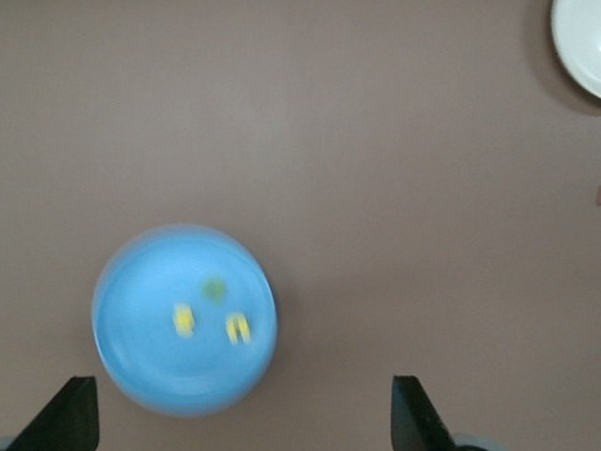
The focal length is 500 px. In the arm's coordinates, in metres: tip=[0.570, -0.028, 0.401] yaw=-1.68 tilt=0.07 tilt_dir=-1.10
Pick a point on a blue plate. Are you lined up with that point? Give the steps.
Blue plate: pixel (185, 320)
Where the gripper would land: (249, 234)
Gap right in the image: about -0.073 m
Gap up in the image: about -0.094 m
Image right, in the arm's axes = (cos(yaw), sin(yaw)) = (cos(-1.68), sin(-1.68)) = (-0.109, -0.994)
Image up, in the arm's axes = (-sin(yaw), cos(yaw)) = (0.994, -0.109)
Move = gap right * image right + gap up * image up = -0.073 * (-0.109, -0.994) + (-0.094) * (0.994, -0.109) = (-0.085, 0.083) m
Goal = tip + move = (0.570, -0.028) + (-0.085, 0.083) = (0.485, 0.055) m
Length of the move = sqrt((-0.085)^2 + 0.083^2) = 0.119 m
Lined up (within 0.02 m)? 0.119 >= 0.02, so no
